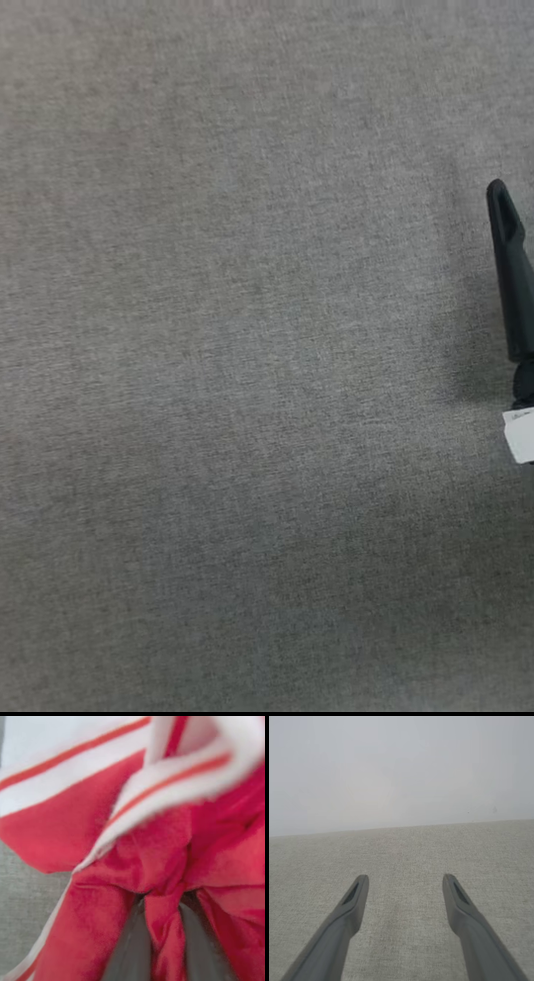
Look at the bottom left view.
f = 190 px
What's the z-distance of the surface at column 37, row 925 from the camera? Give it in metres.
It's roughly 0.117 m from the lens.
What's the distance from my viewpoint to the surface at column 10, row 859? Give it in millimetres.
128 mm or so.
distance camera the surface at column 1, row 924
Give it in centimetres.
Around 12.2 cm.
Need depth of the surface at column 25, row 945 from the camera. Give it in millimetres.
It's 116 mm away.
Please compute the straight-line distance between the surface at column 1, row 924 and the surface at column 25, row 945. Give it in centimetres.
approx 2.0 cm
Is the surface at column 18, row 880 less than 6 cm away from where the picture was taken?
no
